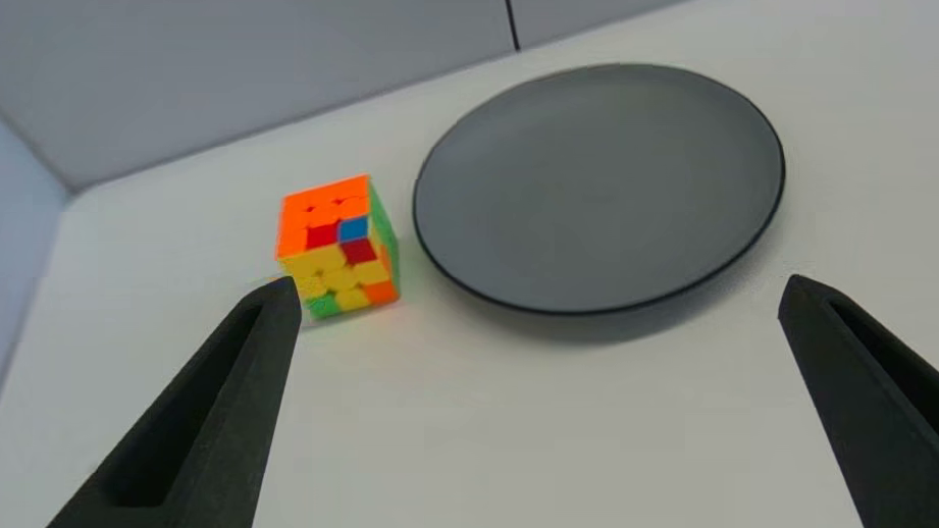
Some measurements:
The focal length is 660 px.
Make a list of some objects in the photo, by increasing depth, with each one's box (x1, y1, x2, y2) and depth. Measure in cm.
colorful puzzle cube: [276, 174, 399, 319], 36.3 cm
gray plate: [413, 64, 784, 314], 41.3 cm

